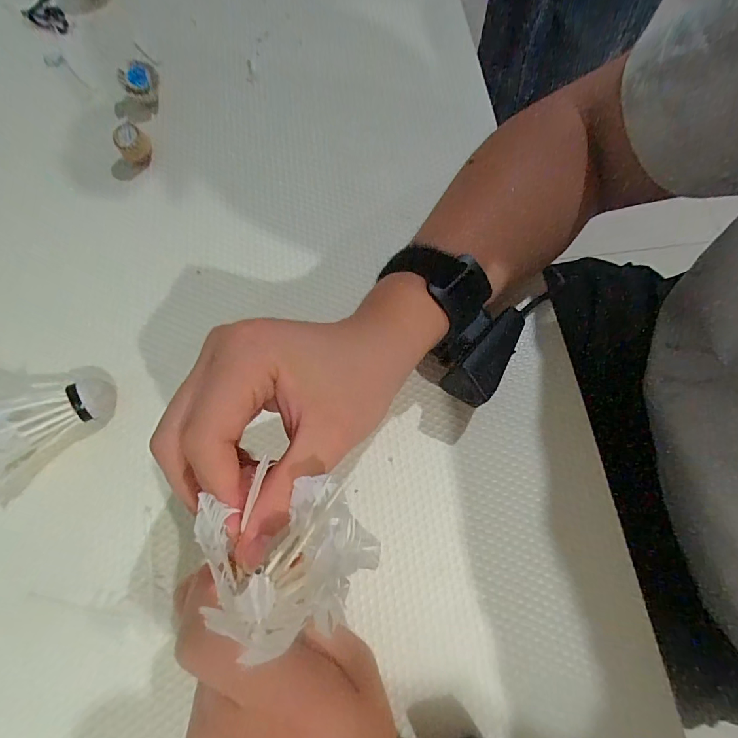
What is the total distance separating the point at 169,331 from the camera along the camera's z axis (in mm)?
309

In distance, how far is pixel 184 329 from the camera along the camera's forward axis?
310 millimetres

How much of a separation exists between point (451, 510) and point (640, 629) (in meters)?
0.136

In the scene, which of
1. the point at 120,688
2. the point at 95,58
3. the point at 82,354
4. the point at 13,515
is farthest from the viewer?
the point at 95,58

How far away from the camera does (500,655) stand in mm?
250

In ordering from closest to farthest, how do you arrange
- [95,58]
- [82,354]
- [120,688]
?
1. [120,688]
2. [82,354]
3. [95,58]

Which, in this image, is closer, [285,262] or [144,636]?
[144,636]

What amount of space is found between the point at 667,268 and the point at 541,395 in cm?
34.1

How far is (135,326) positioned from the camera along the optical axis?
310 mm

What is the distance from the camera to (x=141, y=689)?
0.237m

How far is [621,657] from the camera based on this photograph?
0.253m

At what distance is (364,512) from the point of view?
0.274 m

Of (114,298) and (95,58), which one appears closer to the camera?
(114,298)

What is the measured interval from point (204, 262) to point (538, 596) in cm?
33.7

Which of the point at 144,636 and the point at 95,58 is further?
the point at 95,58

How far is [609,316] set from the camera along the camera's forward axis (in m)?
0.523

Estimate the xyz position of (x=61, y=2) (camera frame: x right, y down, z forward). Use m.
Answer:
(-0.293, -0.349, 0.392)

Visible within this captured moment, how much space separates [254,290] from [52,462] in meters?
0.181

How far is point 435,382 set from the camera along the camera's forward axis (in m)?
0.305

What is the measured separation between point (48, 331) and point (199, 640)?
260 millimetres

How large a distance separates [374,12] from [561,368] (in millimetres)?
389

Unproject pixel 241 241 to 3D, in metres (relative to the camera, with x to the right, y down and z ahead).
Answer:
(-0.104, -0.103, 0.334)

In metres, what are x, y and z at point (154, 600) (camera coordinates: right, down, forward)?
(-0.131, 0.141, 0.251)
